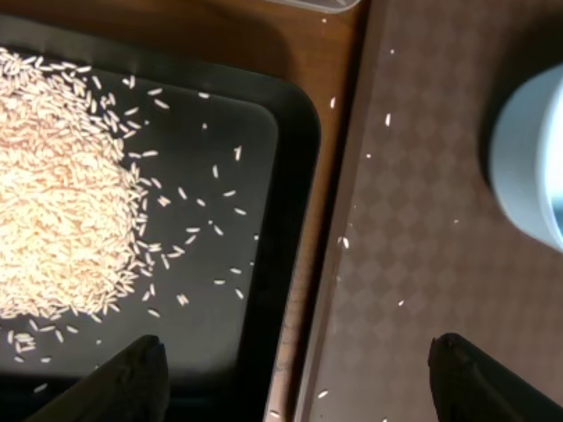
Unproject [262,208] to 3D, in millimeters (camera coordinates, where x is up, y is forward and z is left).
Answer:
(1, 243, 10)

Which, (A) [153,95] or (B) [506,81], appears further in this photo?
(B) [506,81]

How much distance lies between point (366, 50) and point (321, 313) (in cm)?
14.8

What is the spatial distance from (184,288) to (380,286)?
0.371 feet

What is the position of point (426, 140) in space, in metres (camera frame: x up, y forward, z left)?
(0.041, 0.258, -0.084)

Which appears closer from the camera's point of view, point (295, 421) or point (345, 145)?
point (345, 145)

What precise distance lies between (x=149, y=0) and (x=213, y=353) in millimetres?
184

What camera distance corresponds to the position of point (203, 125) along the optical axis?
0.228 meters

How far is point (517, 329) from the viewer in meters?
0.297

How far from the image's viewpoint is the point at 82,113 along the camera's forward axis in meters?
0.215

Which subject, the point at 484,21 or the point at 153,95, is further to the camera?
the point at 484,21

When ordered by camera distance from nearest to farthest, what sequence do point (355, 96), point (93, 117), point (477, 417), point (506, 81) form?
point (477, 417) → point (93, 117) → point (355, 96) → point (506, 81)

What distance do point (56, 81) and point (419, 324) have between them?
24.0cm

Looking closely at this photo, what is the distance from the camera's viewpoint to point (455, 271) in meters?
0.278

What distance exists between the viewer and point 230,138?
0.232m

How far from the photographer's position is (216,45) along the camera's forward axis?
22.5 centimetres

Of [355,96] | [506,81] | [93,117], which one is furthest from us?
[506,81]

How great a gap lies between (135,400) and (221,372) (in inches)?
7.18

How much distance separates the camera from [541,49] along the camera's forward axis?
26.5 cm

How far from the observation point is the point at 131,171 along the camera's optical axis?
0.225 meters

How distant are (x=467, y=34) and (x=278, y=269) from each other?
0.172m

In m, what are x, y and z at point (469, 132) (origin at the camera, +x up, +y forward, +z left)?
(0.047, 0.264, -0.112)

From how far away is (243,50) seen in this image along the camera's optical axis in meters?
0.228
